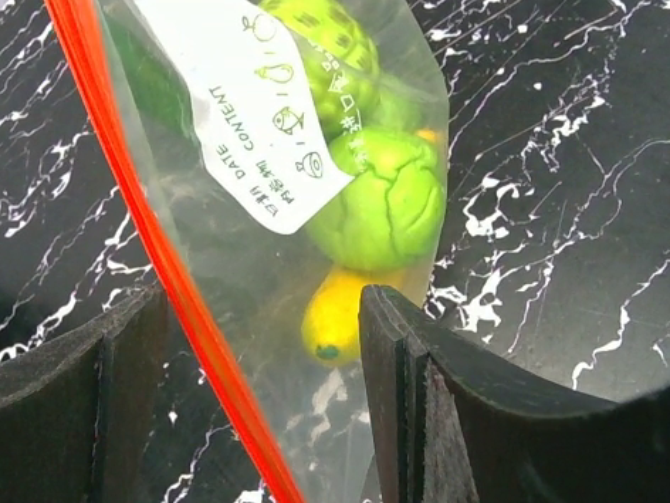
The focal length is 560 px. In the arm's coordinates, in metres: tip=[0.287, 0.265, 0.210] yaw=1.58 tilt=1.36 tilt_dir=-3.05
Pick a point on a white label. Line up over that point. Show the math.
White label: at (237, 57)
Spot straight below the gripper: (399, 407)
Error right in the image ≈ -0.008 m
Error up in the image ≈ 0.085 m
Image right, in the arm's axes = (cos(yaw), sin(yaw)) = (cos(1.58), sin(1.58)) = (-0.009, 1.000)
Image up, in the arm's axes = (-sin(yaw), cos(yaw)) = (-1.000, -0.009)
Move = error right × image right + error up × image up = -0.008 × (-0.009, 1.000) + 0.085 × (-1.000, -0.009) = (-0.085, -0.009) m
Goal = tip + move = (0.287, 0.265) + (-0.085, -0.009) = (0.202, 0.256) m
Length of the move = √((-0.085)² + (-0.009)²) = 0.085 m
Lined up before the move (within 0.02 m)? 0.085 ≥ 0.02, so no
